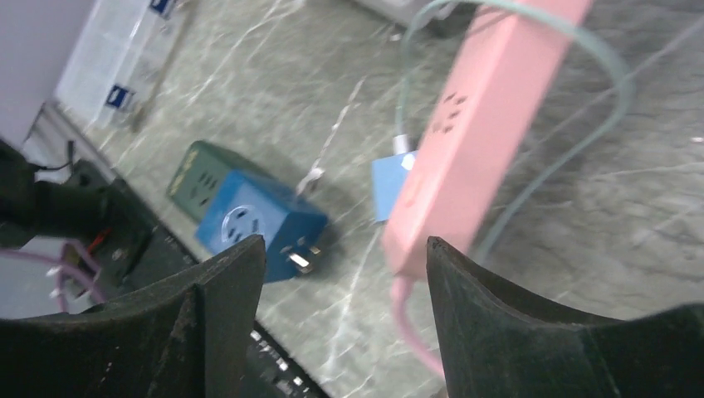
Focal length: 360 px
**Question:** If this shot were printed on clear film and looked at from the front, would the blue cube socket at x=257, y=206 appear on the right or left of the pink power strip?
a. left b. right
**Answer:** a.

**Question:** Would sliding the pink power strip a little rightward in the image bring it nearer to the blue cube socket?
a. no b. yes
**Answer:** a.

